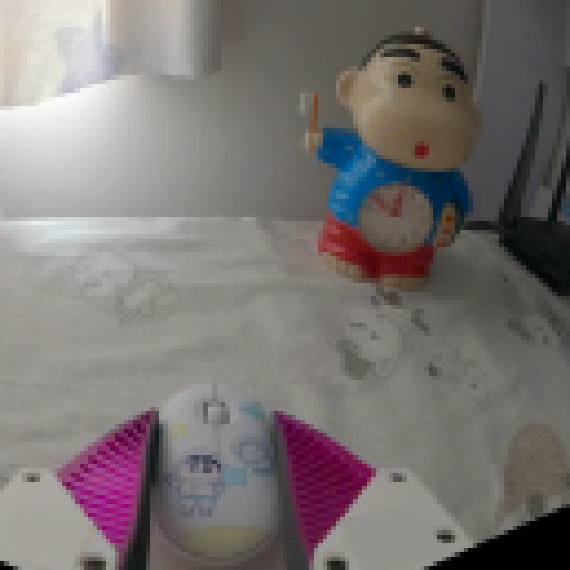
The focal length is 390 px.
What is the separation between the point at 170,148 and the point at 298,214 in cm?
25.3

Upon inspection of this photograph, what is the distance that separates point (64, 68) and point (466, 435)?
540mm

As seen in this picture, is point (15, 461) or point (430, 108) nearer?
point (15, 461)

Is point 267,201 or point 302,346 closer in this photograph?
point 302,346

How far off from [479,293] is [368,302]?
0.466 ft

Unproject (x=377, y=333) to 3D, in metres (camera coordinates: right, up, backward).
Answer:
(0.073, -0.038, -0.295)

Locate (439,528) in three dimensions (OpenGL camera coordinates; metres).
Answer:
(0.041, -0.059, -0.075)

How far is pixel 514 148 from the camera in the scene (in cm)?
65.9

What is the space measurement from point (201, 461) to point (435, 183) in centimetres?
27.9

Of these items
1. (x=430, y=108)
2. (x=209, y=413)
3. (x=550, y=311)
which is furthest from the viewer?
(x=550, y=311)

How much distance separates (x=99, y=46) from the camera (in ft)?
1.285

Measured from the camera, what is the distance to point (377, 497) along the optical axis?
9.2 cm

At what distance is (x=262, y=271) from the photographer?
33.3 cm

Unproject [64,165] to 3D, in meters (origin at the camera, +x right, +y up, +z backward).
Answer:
(-0.361, 0.199, -0.544)

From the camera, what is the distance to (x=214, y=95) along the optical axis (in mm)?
537

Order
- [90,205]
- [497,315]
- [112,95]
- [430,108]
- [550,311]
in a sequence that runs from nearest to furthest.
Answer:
1. [430,108]
2. [497,315]
3. [550,311]
4. [112,95]
5. [90,205]

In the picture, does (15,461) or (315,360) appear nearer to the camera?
(15,461)

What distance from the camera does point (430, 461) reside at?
20.7 centimetres

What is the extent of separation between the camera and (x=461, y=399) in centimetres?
25.1

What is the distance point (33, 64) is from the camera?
31.9 cm

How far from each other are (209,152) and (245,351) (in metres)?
0.433

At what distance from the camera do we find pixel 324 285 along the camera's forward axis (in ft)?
1.096

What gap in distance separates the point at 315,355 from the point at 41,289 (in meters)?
0.215
